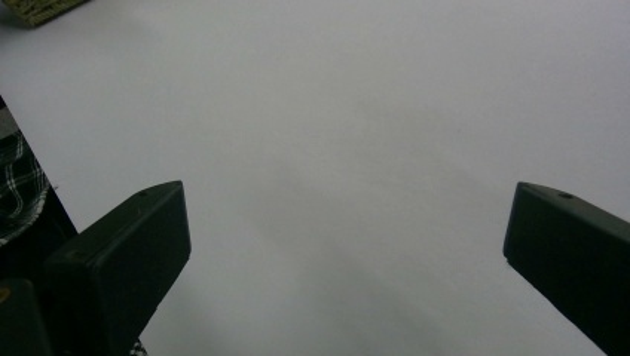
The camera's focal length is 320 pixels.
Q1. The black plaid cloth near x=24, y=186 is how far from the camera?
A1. 30.9 centimeters

